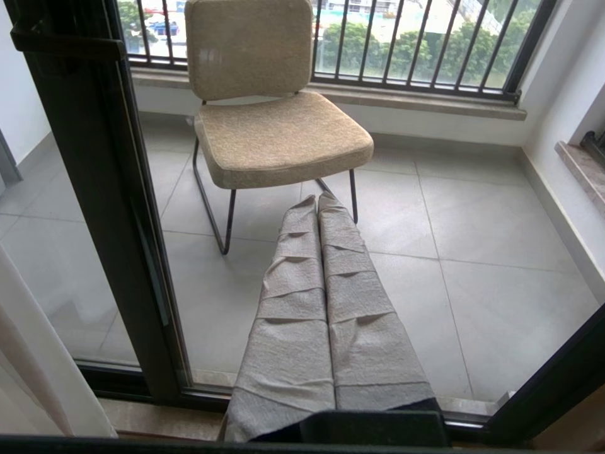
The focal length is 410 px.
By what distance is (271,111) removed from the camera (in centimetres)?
165.9

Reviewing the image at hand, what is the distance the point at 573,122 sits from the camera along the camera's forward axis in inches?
72.78

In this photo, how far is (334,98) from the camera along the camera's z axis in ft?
6.705

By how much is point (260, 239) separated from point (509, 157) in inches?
56.46

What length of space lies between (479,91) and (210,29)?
4.575 feet

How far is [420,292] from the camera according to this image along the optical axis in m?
1.506

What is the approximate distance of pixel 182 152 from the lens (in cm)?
201.1

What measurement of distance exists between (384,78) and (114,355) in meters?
1.768

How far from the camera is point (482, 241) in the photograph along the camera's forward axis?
5.673 ft

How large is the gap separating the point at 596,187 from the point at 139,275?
68.57 inches

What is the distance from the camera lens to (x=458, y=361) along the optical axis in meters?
1.315

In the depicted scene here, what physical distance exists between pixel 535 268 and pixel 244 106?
4.421 feet

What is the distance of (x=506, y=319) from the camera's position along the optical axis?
1451mm

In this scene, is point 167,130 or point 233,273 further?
point 167,130

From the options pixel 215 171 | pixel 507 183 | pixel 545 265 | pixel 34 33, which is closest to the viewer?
pixel 34 33

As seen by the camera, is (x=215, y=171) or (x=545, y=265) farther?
(x=545, y=265)

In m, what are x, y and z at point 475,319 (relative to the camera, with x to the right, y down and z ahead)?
(0.604, 0.326, 1.439)

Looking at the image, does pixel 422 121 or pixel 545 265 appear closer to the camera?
pixel 545 265

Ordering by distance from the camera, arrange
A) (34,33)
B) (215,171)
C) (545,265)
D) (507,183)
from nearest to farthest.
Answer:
1. (34,33)
2. (215,171)
3. (545,265)
4. (507,183)

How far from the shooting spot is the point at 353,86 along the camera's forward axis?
81.99 inches

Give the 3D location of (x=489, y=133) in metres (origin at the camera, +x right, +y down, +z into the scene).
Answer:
(0.978, -0.485, 2.157)

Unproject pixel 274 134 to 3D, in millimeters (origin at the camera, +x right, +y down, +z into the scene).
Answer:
(-109, -343, 1510)

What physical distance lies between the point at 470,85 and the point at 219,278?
161.3 centimetres
